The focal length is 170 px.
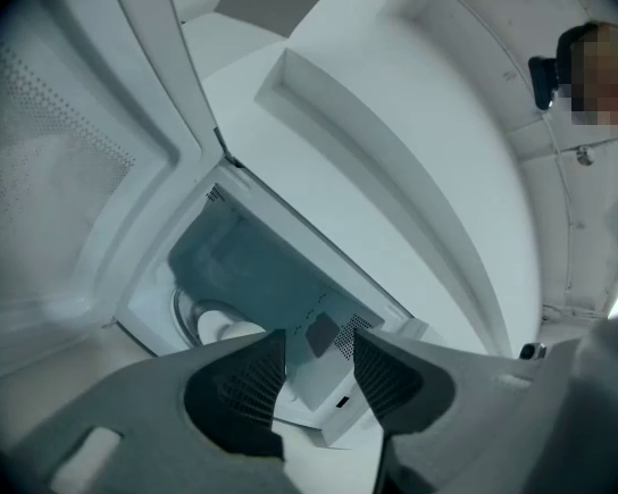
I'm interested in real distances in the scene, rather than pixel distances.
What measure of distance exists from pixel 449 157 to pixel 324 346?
814 millimetres

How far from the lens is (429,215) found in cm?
62.9

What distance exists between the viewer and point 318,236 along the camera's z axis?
0.195 meters

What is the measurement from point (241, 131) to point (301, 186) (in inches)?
11.33

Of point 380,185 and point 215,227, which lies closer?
point 215,227

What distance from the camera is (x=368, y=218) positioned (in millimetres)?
604

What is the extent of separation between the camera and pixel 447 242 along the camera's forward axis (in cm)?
66.9

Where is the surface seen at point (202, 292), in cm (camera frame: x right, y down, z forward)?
(-22.3, 9.4, 32.7)

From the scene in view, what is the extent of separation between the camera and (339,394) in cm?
20.3

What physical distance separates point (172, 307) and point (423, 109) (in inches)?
38.29

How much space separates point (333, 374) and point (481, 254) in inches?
32.85

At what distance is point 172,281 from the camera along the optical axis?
245 millimetres

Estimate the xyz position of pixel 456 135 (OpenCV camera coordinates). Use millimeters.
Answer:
(683, -534, 556)

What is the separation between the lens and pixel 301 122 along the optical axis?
55.2 centimetres

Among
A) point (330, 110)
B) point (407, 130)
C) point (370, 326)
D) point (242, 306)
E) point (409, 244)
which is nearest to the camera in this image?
point (370, 326)

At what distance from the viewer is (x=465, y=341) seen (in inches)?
30.13

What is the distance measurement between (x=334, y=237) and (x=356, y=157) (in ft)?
1.083

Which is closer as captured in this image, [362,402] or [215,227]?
[362,402]

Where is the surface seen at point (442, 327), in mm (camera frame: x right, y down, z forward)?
(695, 431, 701)

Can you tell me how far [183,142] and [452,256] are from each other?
1033mm

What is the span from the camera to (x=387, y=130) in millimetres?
458

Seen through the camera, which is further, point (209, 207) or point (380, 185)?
point (380, 185)

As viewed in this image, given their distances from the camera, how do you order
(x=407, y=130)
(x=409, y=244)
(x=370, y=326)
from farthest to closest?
(x=409, y=244)
(x=407, y=130)
(x=370, y=326)
